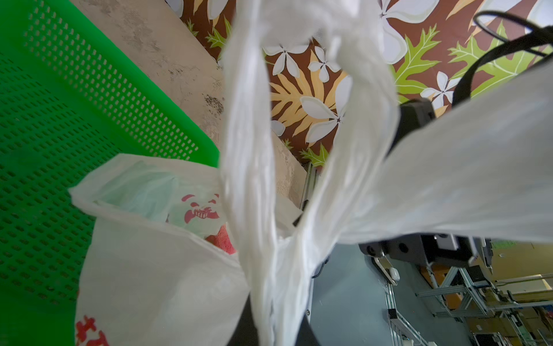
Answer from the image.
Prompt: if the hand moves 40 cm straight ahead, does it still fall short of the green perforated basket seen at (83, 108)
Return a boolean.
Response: false

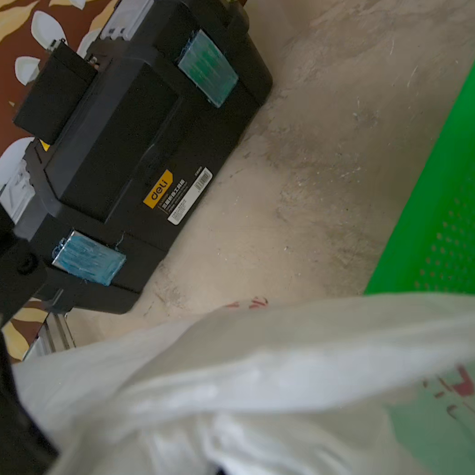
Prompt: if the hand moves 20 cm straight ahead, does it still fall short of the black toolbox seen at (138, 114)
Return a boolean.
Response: true

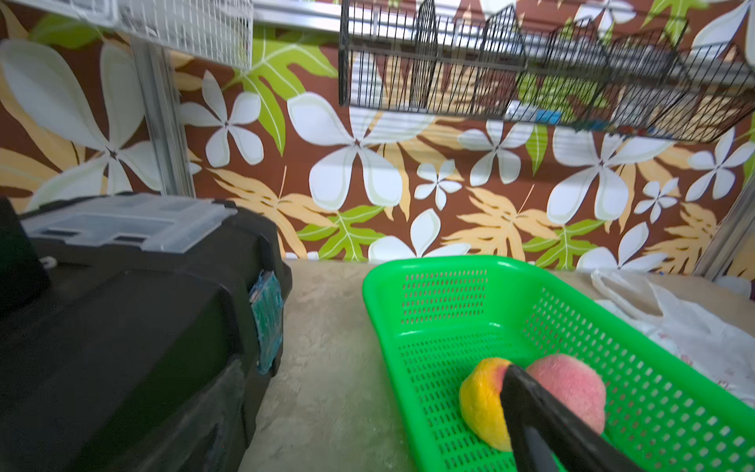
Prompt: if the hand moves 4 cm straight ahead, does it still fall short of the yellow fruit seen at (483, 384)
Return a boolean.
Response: true

